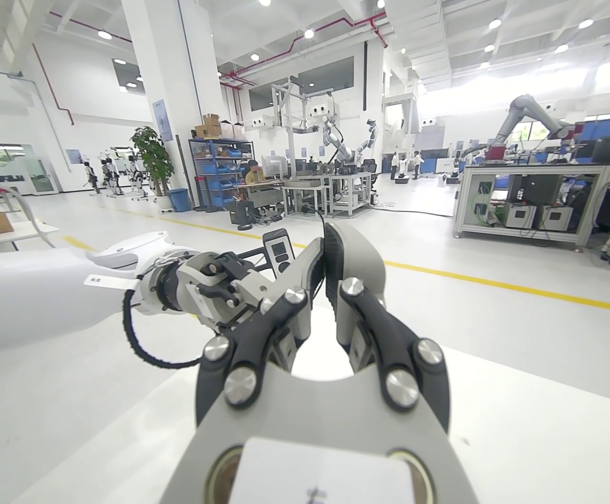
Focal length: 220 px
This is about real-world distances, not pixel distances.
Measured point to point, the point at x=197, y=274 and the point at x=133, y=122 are 9.06 meters apart.
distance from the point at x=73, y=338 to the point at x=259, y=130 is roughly 6.34 meters
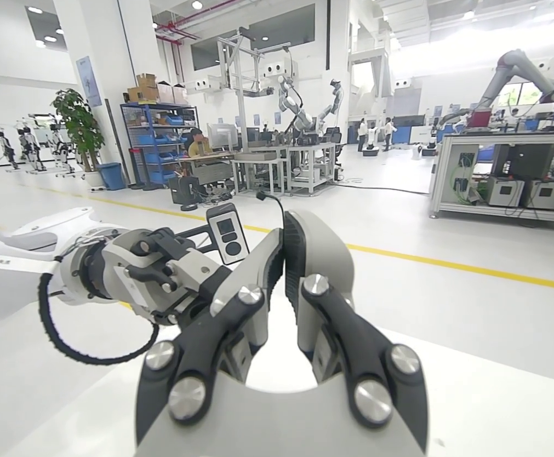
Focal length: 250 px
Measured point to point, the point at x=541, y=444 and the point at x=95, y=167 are 6.18 meters apart.
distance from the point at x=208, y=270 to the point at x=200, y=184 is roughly 4.03 meters
